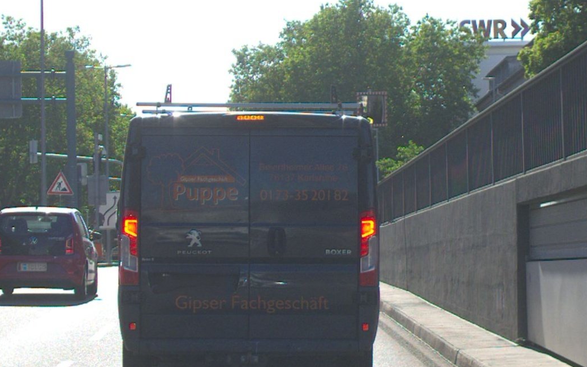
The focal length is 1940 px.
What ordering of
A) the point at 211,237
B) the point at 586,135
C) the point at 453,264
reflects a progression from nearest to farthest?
the point at 211,237 → the point at 586,135 → the point at 453,264

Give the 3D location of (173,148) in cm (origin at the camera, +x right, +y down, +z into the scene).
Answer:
(-89, -26, 1445)

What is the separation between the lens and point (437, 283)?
27.6 meters

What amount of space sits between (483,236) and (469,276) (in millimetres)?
1589

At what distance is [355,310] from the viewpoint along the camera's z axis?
47.4ft

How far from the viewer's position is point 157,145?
47.4ft

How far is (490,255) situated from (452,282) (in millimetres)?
4323

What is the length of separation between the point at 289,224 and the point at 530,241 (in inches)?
163

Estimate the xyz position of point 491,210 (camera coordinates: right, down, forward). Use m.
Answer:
(2.15, 0.29, 21.03)

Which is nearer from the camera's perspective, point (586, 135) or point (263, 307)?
point (263, 307)

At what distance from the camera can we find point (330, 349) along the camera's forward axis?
14.4 metres

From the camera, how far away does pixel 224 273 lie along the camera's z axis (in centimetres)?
1447

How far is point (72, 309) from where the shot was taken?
27329 mm

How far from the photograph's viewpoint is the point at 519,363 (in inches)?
635

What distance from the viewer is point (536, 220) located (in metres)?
17.7

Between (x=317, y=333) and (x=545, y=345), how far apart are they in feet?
12.4

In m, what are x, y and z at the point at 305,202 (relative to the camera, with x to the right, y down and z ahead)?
(0.09, 0.14, 14.51)

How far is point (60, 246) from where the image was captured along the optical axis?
1171 inches

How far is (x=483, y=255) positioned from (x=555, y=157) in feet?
10.8

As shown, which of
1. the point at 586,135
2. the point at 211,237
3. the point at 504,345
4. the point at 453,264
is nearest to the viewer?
the point at 211,237

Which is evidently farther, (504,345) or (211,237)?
(504,345)

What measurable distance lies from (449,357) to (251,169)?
5.06 metres

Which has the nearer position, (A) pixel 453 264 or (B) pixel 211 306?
(B) pixel 211 306
